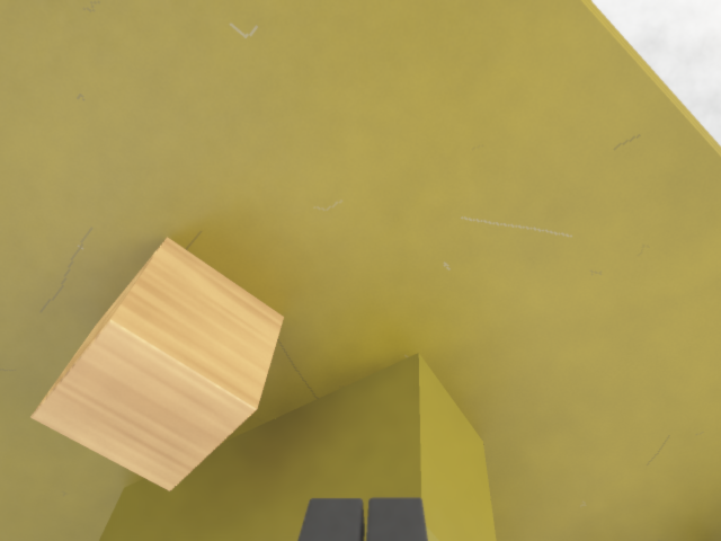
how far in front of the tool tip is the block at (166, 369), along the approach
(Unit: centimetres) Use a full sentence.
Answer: To be level with the block at (166, 369), the gripper must still advance 5.3 centimetres.
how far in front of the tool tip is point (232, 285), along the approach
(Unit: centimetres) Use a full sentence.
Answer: To be level with point (232, 285), the gripper must still advance 9.6 centimetres.
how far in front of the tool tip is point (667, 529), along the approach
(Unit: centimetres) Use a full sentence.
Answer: To be level with point (667, 529), the gripper must still advance 9.9 centimetres.
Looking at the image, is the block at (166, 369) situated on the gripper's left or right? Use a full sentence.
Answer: Aligning the TCP with the block at (166, 369) requires a shift to the left.
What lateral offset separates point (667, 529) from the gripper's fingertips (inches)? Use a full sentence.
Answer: To line the gripper up with point (667, 529), it needs to move 4.6 inches right.
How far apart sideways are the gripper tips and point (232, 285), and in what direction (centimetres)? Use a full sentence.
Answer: The lateral shift required before the jaws line up with point (232, 285) is 5.0 centimetres left.
